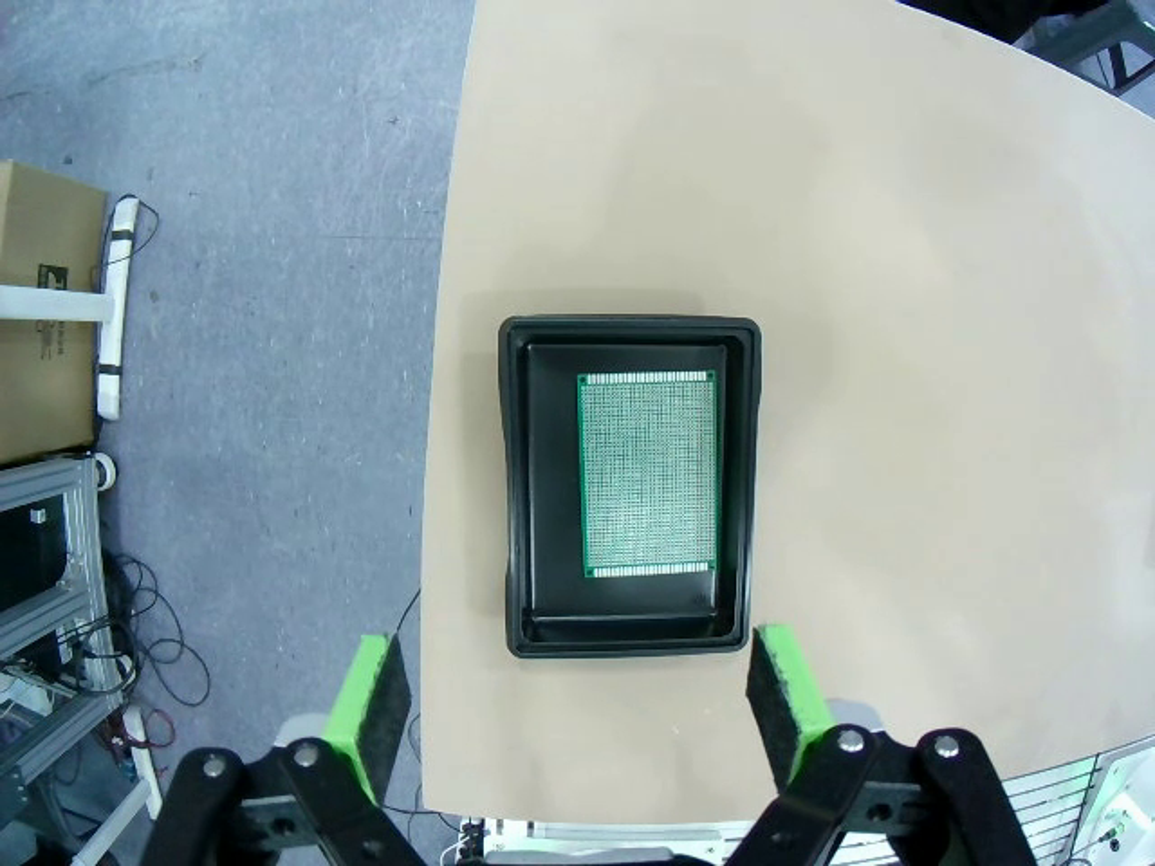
Input: Moving the brown cardboard box at <49, 215> which way, right or left, would make it less off-centre in the picture?
Output: right
Input: If the image were mistakenly rotated 180 degrees, which side of centre would the brown cardboard box at <49, 215> land on, right or left?
Output: right
